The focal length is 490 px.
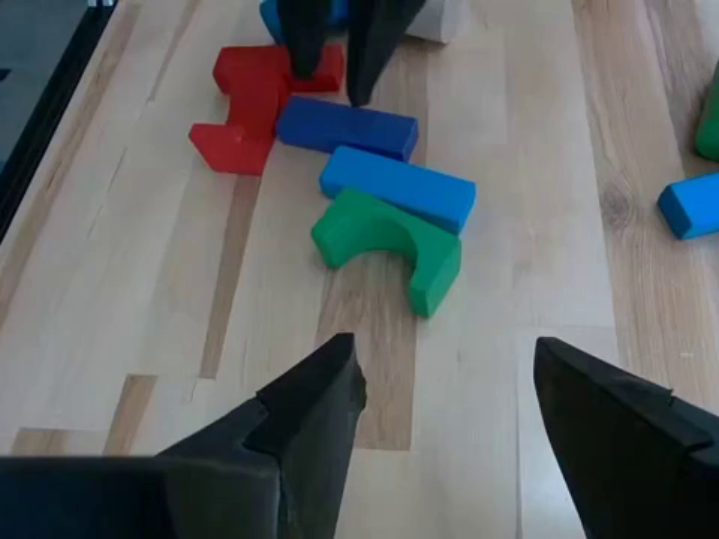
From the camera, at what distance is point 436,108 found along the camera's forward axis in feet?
0.899

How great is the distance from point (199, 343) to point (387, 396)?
0.093m

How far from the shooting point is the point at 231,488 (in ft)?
0.155

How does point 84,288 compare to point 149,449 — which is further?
point 84,288

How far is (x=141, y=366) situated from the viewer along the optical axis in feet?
0.774

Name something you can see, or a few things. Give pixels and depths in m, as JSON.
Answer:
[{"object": "green arch", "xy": [382, 241], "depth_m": 0.228}, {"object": "dark blue bar", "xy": [348, 126], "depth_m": 0.262}]

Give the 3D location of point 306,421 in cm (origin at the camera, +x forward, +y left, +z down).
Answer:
(6.8, 0.7, 2.1)

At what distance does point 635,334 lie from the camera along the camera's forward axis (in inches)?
7.79

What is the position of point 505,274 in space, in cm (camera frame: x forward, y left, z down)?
(22.2, -6.9, 0.2)

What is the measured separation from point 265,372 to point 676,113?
250 millimetres

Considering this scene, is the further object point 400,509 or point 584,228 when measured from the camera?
point 584,228

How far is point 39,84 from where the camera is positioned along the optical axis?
168.4 cm

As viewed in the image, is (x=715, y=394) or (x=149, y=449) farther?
(x=149, y=449)

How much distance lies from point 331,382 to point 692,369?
0.590ft

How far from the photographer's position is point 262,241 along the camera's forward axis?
0.255 meters

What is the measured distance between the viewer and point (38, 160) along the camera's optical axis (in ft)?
1.019

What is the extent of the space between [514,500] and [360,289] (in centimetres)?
11.2

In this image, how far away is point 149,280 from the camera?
10.11 inches
